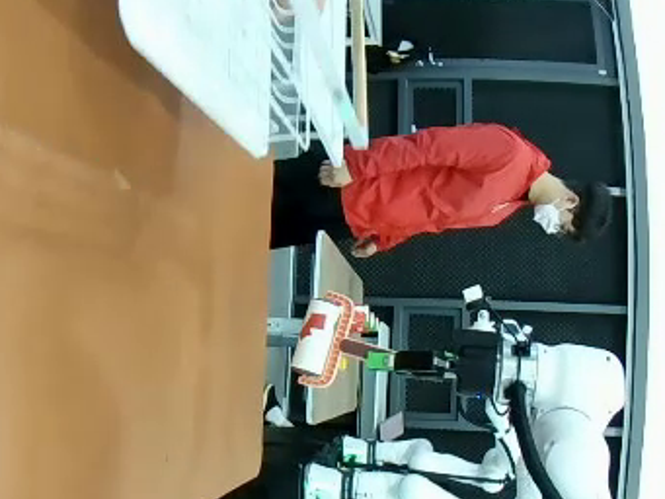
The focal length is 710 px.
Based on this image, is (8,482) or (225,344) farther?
(225,344)

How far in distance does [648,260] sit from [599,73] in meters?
0.967

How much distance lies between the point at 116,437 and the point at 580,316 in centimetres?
269.5

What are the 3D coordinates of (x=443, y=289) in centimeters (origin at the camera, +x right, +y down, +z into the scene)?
(49.3, 17.1, 310.2)

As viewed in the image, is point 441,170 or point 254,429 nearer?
point 254,429

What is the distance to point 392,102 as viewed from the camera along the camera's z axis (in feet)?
11.023

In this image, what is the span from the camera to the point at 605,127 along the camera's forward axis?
10.377 ft

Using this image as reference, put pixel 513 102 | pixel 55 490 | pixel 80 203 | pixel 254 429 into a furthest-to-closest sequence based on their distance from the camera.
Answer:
pixel 513 102 > pixel 254 429 > pixel 80 203 > pixel 55 490

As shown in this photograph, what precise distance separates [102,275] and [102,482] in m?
0.194

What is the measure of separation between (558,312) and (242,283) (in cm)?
223.1

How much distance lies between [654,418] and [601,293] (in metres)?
0.599

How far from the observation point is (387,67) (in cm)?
338.3

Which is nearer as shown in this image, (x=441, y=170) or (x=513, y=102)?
(x=441, y=170)

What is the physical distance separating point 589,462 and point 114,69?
0.744 m

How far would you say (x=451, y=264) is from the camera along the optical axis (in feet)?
10.211

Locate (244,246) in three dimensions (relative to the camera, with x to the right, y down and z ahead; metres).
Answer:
(-0.140, -0.006, 1.129)

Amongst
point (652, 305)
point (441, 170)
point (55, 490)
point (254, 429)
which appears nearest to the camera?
point (55, 490)

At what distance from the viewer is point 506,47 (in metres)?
3.325

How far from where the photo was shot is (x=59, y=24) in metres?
0.544

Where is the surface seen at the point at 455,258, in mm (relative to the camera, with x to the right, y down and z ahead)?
(546, 33, 3115)

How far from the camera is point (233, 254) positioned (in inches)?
41.77

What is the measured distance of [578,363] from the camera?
0.913m

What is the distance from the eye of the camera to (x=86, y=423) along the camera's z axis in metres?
0.586
